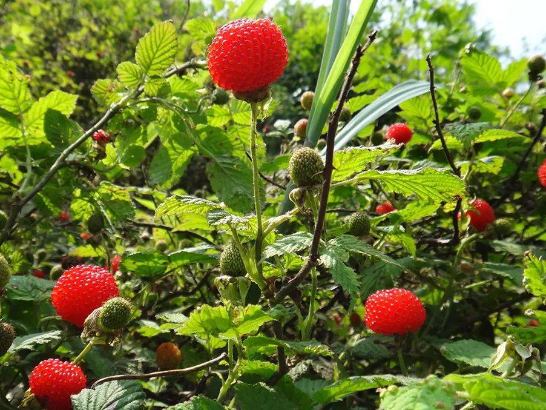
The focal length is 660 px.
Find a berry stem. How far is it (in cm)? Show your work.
Position in the image: (255, 178)
Opposite edges: (253, 102), (259, 272)
Size in the image = sqrt((259 - 253)**2 + (272 - 102)**2) = 170 px
True size ~ 4.9 cm
Depth = focal length * true size / size in the image = 660 * 4.9 / 170 = 19.0 cm
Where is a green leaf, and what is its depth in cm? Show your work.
Position in the image: (419, 183)
Opposite edges: (356, 175), (465, 189)
Size in the image = sqrt((465 - 356)**2 + (189 - 175)**2) = 110 px
True size ~ 3.2 cm
Depth = focal length * true size / size in the image = 660 * 3.2 / 110 = 19.2 cm
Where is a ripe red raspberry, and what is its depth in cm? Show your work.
Position in the image: (247, 55)
Opposite edges: (209, 72), (284, 37)
Size in the image = sqrt((284 - 209)**2 + (72 - 37)**2) = 83 px
True size ~ 2.4 cm
Depth = focal length * true size / size in the image = 660 * 2.4 / 83 = 19.1 cm
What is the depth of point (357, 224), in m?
0.24
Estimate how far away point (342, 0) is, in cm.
24.9
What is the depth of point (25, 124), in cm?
28.5
